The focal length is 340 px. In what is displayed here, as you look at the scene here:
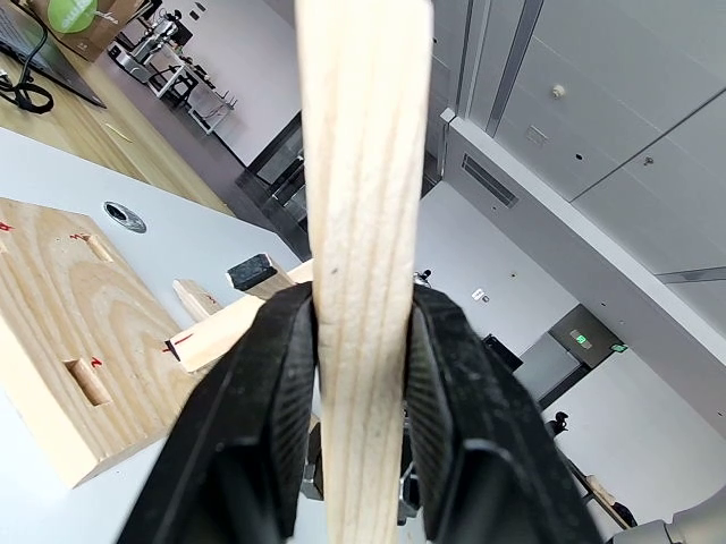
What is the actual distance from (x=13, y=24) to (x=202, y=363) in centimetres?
89.5

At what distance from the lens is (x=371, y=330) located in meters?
0.080

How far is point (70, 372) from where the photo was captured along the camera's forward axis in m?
0.228

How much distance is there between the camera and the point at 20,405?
201 mm

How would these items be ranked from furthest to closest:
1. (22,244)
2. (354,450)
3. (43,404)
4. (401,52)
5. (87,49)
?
(87,49), (22,244), (43,404), (354,450), (401,52)

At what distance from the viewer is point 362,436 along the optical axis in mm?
92

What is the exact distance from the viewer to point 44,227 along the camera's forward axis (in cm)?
29.8

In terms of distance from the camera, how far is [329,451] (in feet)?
0.310

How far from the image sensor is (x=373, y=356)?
0.082m

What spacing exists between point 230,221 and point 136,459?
68.5cm

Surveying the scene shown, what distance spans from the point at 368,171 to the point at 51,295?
29.2cm

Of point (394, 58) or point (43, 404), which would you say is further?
point (43, 404)

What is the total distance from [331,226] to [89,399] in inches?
9.75

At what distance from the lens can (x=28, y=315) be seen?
0.224 metres

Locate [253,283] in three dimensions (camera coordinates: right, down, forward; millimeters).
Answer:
(-61, 2, 196)

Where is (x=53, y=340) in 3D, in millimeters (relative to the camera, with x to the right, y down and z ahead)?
(-202, 39, 226)

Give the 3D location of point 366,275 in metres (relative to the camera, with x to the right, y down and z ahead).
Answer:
(0.001, -0.001, 0.076)

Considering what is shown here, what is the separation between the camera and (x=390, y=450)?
0.094m

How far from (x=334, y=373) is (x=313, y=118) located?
5.7cm

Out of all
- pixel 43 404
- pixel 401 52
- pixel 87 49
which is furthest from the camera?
pixel 87 49

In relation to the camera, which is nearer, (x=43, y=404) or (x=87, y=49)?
(x=43, y=404)

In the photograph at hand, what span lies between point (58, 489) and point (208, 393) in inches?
8.57

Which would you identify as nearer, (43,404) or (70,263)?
(43,404)
